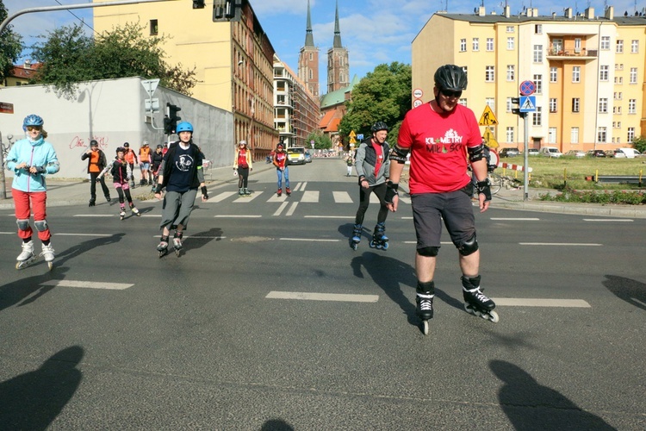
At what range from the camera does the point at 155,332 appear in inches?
168

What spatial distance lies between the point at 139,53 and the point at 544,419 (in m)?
36.4

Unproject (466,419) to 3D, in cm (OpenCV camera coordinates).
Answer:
(75, 107, 279)

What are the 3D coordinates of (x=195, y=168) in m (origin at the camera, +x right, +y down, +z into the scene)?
(-1.95, -0.72, 8.15)

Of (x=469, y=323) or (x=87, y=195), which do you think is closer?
(x=469, y=323)

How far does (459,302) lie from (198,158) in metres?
4.77

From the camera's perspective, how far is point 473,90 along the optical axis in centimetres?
6278

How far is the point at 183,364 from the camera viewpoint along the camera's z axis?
3.57 m

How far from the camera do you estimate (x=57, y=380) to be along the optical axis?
331cm

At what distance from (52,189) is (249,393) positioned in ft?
70.1

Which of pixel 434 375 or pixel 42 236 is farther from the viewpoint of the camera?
pixel 42 236

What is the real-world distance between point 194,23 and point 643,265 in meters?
47.6

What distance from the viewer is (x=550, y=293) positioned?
548 cm

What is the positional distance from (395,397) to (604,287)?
148 inches

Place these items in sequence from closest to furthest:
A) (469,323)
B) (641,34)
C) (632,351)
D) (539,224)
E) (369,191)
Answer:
1. (632,351)
2. (469,323)
3. (369,191)
4. (539,224)
5. (641,34)

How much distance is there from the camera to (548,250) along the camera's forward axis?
816 centimetres

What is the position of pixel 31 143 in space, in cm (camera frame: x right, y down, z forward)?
(-380, -94, 694)

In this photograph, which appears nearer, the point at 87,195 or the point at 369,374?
the point at 369,374

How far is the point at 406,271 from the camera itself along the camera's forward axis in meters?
6.68

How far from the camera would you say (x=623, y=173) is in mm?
27797

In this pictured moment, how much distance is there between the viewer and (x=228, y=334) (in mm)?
4223

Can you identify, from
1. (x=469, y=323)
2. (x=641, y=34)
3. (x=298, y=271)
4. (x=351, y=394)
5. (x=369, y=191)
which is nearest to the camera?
(x=351, y=394)

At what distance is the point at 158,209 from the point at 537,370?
12911 millimetres
